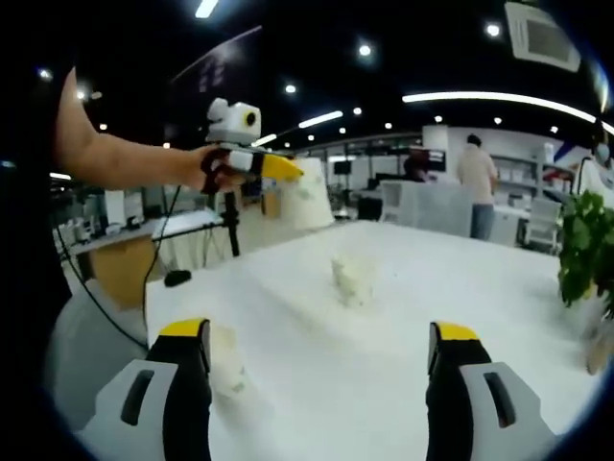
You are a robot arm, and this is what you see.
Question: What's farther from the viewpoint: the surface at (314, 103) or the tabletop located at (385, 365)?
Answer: The surface at (314, 103) is the more distant one.

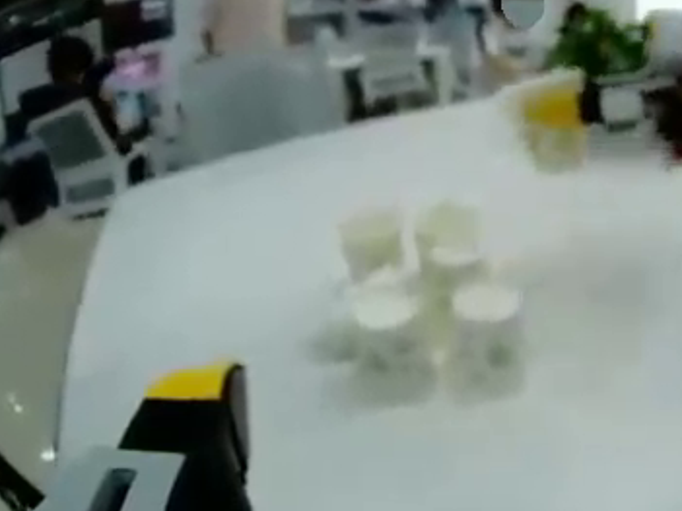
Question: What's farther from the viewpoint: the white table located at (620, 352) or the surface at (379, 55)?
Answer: The surface at (379, 55) is the more distant one.

